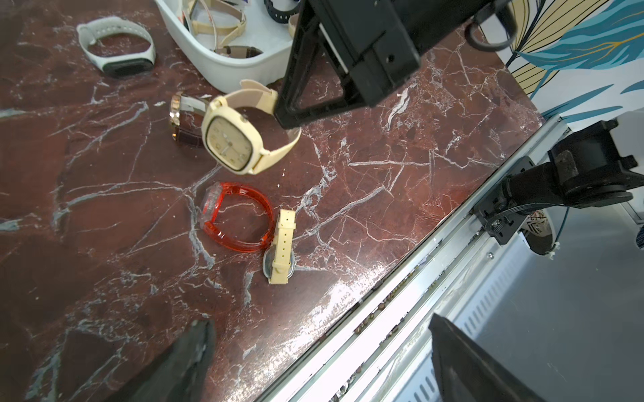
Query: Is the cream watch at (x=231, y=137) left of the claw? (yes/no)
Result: yes
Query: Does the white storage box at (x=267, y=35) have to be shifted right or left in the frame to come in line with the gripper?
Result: right
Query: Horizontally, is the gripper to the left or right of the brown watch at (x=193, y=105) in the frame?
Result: right
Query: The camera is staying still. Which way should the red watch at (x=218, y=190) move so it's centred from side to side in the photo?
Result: right
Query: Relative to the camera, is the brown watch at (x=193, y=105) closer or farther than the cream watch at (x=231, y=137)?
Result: farther
